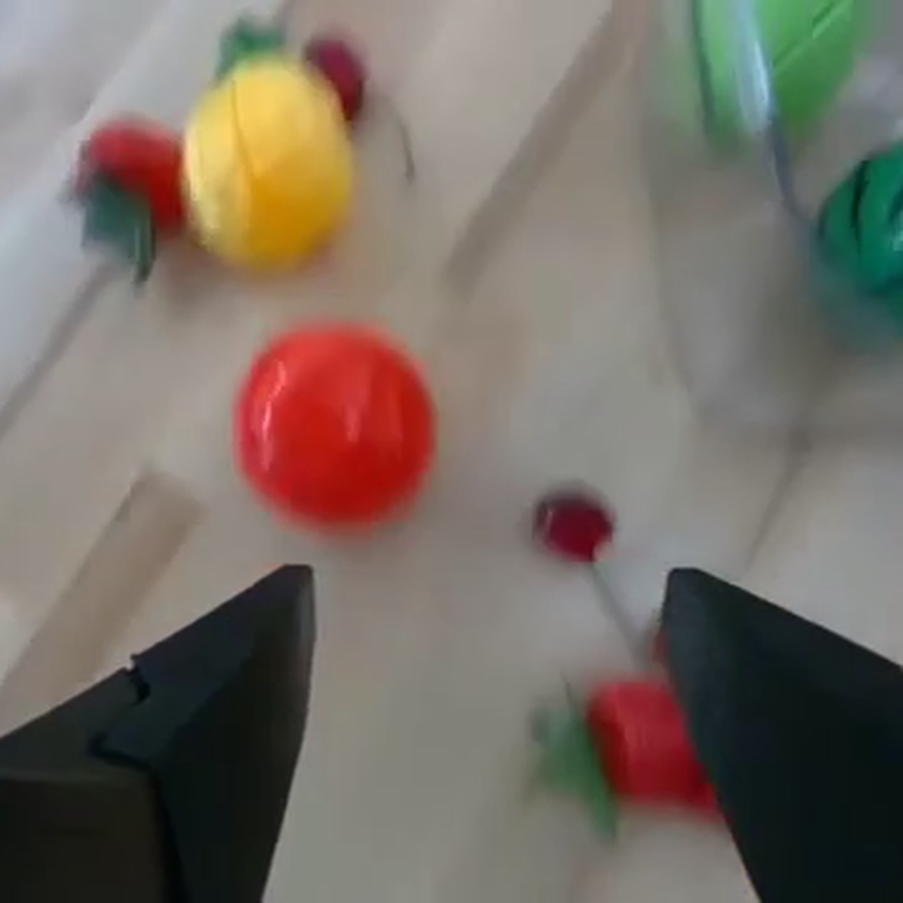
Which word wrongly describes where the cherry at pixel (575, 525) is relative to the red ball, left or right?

left

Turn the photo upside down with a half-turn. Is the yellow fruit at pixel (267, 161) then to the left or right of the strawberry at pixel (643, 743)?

right

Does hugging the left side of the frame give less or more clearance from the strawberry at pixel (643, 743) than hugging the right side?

more

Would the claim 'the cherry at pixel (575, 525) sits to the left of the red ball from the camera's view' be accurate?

no

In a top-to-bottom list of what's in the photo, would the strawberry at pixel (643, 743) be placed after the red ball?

yes

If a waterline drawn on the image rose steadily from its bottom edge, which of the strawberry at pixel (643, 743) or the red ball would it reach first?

the strawberry

